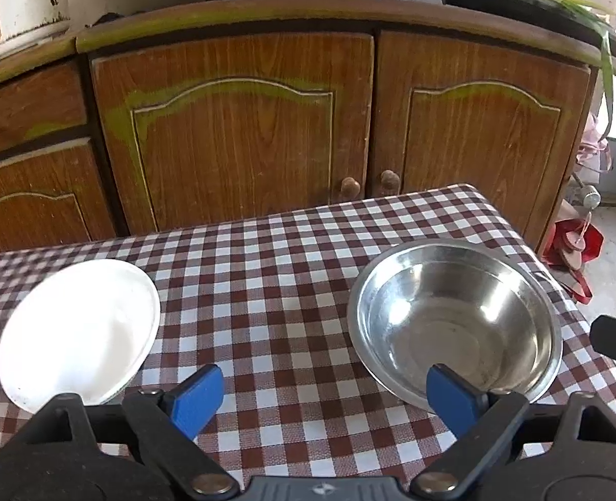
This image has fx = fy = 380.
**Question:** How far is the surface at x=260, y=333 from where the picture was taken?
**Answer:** 30.5 centimeters

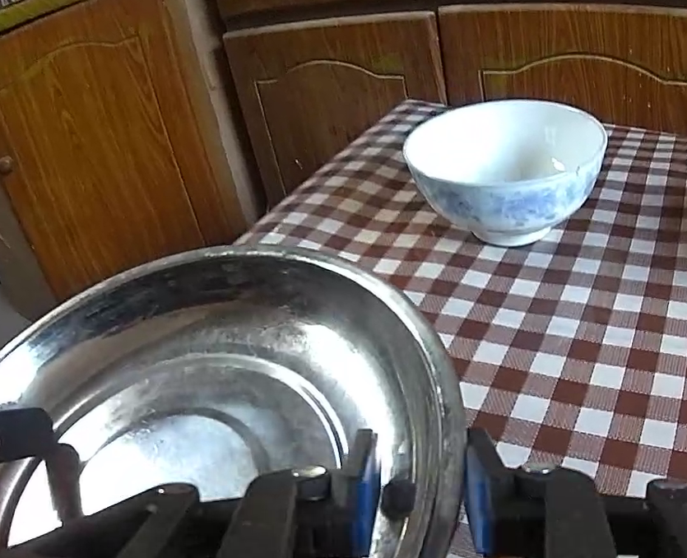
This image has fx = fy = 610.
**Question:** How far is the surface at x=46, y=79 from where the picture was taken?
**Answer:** 86.7 centimeters

